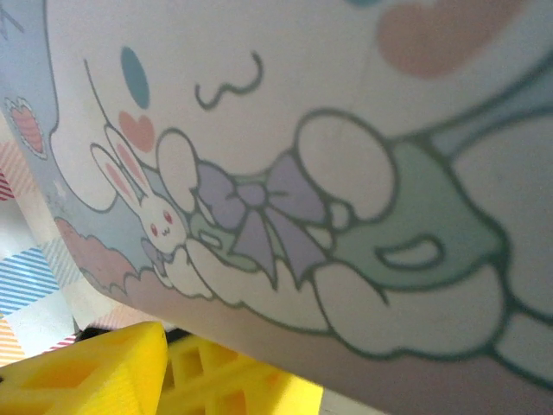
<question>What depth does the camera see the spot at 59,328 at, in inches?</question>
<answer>Around 23.7 inches</answer>
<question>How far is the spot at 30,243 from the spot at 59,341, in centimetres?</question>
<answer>Around 18.2 centimetres</answer>
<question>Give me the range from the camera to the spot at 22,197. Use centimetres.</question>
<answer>Around 47.0 centimetres</answer>
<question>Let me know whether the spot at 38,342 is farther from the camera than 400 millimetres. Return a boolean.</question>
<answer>True</answer>
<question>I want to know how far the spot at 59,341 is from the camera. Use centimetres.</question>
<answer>Around 60.2 centimetres</answer>
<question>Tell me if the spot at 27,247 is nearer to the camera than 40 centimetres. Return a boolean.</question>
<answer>False</answer>
